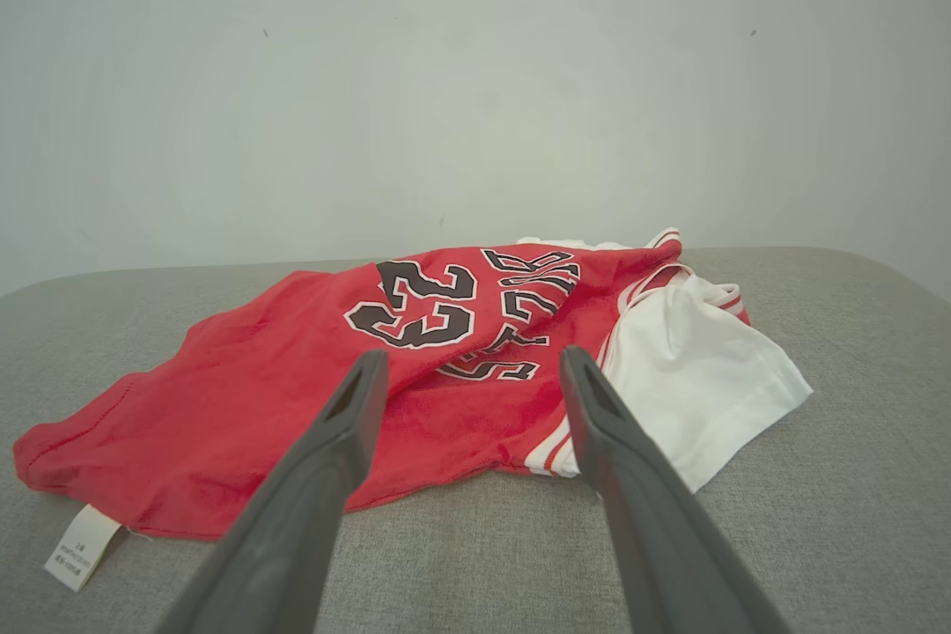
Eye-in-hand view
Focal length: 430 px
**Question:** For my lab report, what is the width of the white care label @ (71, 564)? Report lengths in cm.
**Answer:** about 3.4 centimeters

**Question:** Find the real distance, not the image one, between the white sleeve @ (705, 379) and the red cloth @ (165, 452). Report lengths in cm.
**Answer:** about 29.2 centimeters

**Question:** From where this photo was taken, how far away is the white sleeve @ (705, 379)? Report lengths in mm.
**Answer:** about 220 millimeters

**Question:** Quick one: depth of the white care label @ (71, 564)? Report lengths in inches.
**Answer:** about 7.7 inches

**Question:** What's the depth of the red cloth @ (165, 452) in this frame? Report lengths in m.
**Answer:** about 0.232 meters

